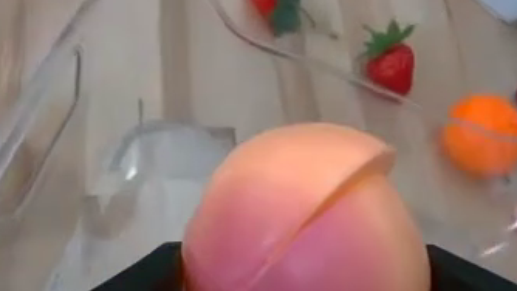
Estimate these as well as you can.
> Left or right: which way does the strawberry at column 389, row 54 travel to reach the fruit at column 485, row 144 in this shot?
Right.
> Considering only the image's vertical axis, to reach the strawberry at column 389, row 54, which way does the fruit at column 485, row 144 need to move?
Up.
